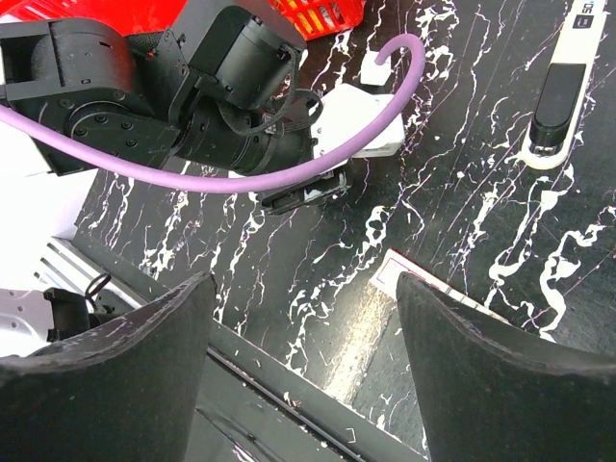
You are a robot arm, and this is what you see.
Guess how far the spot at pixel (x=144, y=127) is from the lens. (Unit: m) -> 0.216m from the camera.
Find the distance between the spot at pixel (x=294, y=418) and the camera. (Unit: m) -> Roughly 0.400m from the viewpoint.
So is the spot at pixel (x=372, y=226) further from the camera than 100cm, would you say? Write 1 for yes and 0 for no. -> 0
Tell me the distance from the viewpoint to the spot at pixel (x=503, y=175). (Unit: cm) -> Estimated at 35.4cm.
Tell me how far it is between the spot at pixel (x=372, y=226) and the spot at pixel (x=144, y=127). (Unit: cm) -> 25.4cm or so.
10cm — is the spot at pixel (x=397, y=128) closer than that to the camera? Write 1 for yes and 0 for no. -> 0
